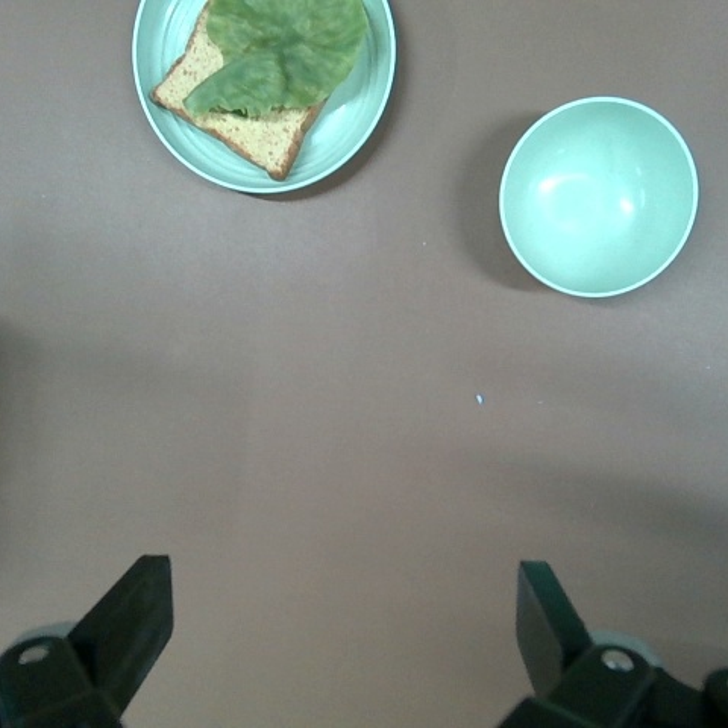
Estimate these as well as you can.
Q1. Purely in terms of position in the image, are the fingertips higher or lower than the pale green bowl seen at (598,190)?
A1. lower

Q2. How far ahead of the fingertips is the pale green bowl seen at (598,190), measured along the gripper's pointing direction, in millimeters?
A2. about 297 millimeters

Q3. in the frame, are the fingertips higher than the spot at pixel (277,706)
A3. yes

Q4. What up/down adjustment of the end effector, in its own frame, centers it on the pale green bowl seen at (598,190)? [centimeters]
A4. up 17.4 centimeters

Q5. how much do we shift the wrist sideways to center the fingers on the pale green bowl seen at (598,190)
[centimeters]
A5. right 17.4 centimeters

